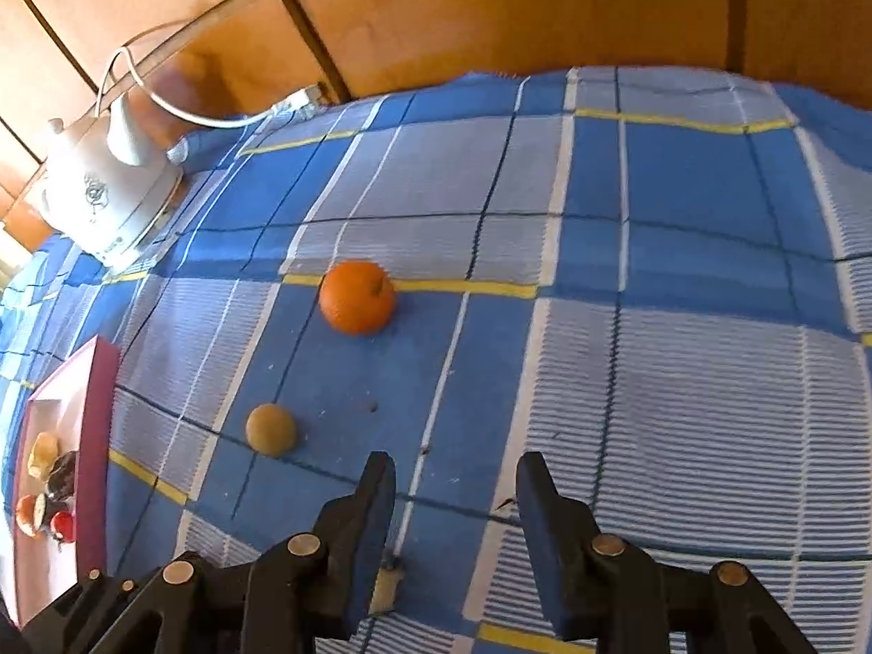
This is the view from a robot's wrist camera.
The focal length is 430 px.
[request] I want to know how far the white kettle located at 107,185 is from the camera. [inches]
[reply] About 11.8 in.
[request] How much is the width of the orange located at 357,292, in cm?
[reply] About 3.9 cm, judging by the image.
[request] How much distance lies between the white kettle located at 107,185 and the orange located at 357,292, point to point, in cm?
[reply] Best guess: 34.8 cm.
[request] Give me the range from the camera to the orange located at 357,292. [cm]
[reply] I'd say 20.3 cm.
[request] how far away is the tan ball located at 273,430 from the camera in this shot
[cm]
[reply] About 19.3 cm.
